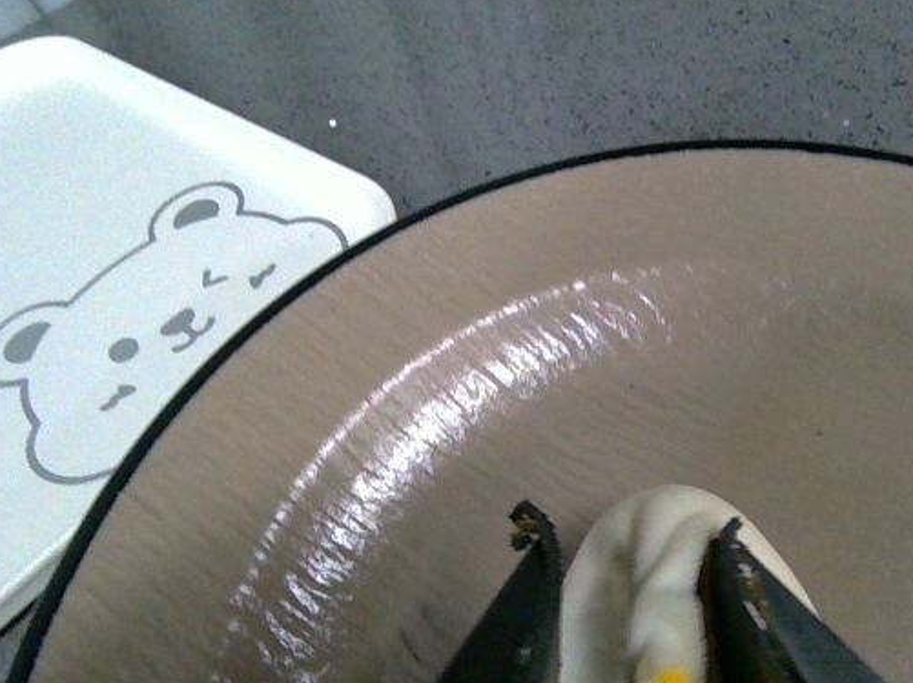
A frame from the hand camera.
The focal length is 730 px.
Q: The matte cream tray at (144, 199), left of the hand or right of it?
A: left
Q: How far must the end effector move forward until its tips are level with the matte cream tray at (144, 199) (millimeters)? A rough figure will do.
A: 205
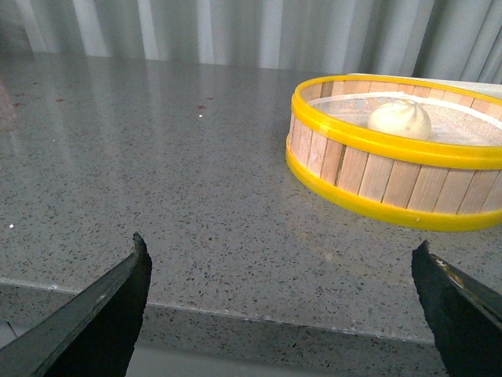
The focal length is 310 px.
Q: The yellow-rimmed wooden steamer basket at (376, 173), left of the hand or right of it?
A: right
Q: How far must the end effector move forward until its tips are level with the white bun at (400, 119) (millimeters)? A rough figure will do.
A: 202
